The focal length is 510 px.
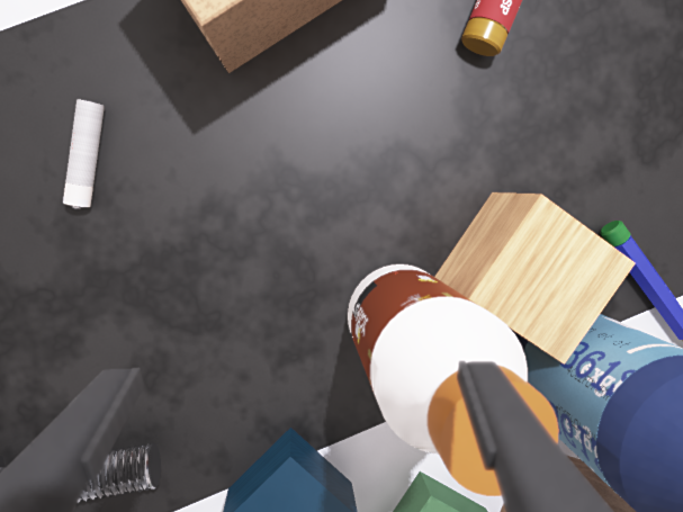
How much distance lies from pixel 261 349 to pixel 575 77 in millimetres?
196

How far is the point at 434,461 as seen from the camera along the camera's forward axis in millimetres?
260

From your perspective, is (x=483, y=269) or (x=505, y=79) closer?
(x=483, y=269)

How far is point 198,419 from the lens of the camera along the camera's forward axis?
245 mm

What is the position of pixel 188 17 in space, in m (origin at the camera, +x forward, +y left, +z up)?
(0.221, 0.066, 0.103)

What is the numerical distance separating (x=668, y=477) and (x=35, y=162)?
0.26 metres

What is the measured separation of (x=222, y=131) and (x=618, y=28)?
0.19 meters

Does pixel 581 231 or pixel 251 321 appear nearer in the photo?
pixel 581 231

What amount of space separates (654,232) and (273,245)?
0.618 ft

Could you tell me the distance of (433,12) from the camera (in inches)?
9.05

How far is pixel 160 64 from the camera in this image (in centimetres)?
22.2

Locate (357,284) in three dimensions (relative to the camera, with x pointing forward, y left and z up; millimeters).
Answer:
(243, -7, -13)

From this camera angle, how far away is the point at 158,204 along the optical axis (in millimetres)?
230

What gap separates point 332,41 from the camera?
0.747ft

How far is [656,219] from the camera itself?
9.97 inches

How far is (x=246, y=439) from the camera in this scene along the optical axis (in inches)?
9.79

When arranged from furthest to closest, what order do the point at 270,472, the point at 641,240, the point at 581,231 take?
the point at 641,240, the point at 270,472, the point at 581,231
